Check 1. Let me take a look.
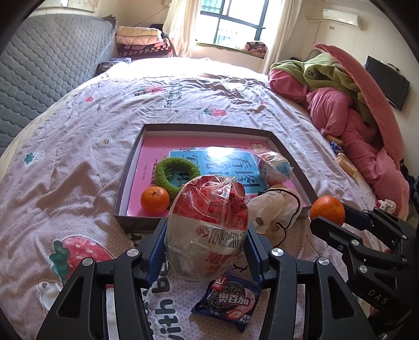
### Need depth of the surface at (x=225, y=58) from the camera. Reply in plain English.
It's about 220.4 cm away.

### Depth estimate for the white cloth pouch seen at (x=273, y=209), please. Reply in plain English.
Its depth is about 15.2 cm.

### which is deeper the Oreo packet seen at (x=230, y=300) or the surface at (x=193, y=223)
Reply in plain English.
I'd go with the Oreo packet seen at (x=230, y=300).

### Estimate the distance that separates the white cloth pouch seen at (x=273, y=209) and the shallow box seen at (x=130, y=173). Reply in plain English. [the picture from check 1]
Roughly 21.0 cm.

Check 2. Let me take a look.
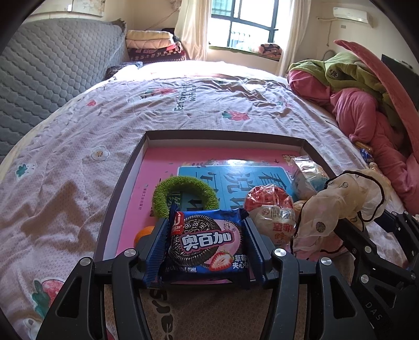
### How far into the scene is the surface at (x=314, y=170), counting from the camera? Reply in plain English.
Roughly 16.9 cm from the viewpoint.

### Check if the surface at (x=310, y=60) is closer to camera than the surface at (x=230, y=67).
Yes.

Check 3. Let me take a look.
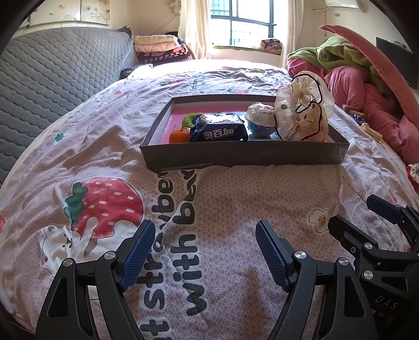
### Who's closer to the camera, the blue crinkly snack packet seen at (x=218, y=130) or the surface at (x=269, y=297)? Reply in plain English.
The surface at (x=269, y=297), by the look of it.

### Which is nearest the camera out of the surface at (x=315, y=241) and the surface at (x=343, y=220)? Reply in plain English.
Should be the surface at (x=343, y=220).

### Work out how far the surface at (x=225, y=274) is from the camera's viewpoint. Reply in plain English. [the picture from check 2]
Roughly 8.8 cm.

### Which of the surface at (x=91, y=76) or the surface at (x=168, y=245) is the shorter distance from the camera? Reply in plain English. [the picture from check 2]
the surface at (x=168, y=245)

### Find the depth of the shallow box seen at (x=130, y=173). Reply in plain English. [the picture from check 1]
Its depth is about 23.7 cm.

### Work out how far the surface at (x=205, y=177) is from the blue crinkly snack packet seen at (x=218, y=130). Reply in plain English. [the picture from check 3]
Somewhere around 5.2 cm.

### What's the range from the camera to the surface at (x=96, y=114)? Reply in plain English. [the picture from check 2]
The depth is 33.7 cm.

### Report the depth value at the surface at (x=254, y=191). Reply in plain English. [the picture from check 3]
About 16.2 cm.

